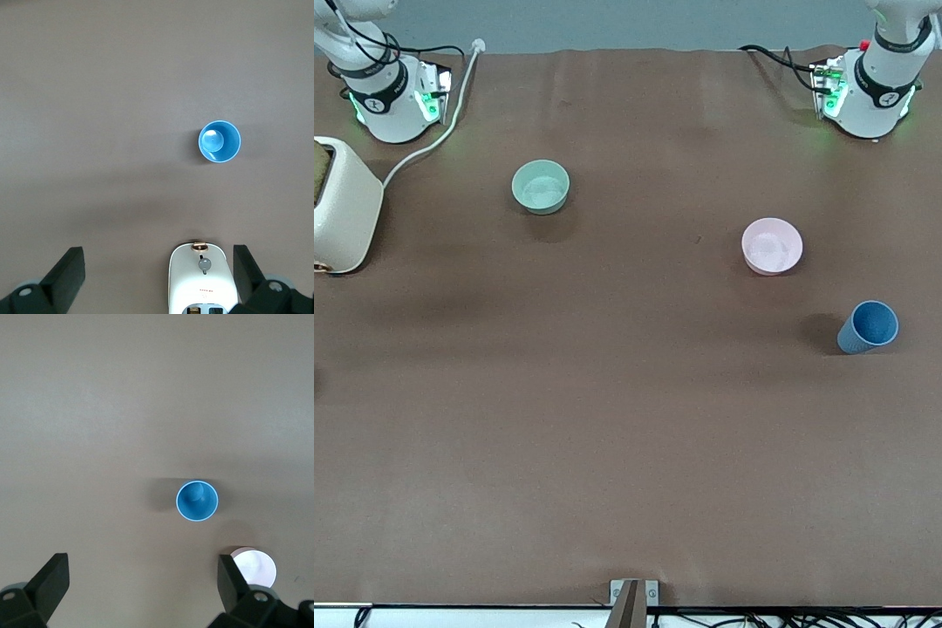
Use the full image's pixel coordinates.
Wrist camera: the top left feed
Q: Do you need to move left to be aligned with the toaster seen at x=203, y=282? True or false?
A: False
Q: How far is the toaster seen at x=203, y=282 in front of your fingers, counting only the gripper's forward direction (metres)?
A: 0.281 m
